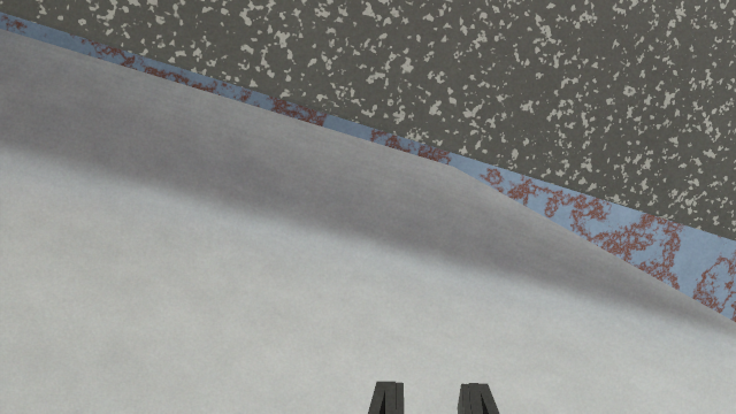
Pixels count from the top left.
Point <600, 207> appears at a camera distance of 144.4 centimeters.
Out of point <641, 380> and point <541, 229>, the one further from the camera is point <541, 229>.
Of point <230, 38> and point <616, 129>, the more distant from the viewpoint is point <616, 129>.
